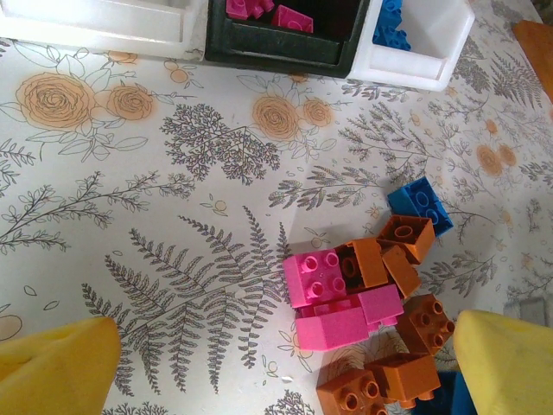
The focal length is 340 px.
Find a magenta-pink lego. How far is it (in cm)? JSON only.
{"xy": [314, 276], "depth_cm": 21.1}
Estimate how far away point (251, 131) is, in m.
0.253
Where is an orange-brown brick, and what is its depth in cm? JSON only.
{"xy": [425, 328], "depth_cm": 23.3}
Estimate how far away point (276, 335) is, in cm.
20.8
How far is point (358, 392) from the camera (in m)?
0.196
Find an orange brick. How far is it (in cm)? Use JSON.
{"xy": [403, 274], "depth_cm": 22.5}
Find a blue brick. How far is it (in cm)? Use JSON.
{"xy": [416, 199], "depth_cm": 27.0}
